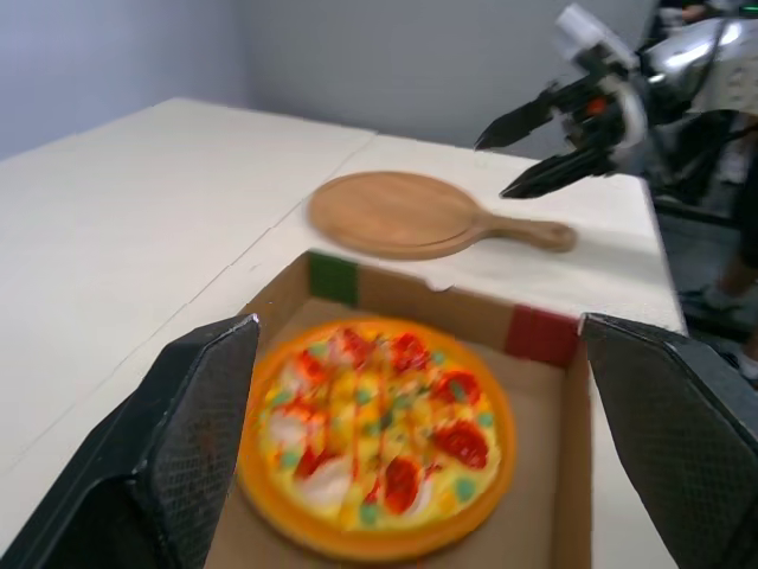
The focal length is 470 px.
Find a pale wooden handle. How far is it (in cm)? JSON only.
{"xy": [551, 236], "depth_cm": 48.4}
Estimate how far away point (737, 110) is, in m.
0.35
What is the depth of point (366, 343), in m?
0.32
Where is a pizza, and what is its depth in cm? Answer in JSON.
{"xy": [380, 427], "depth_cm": 27.1}
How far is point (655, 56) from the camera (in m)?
0.35
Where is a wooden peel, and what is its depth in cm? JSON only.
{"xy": [383, 213], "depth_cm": 51.5}
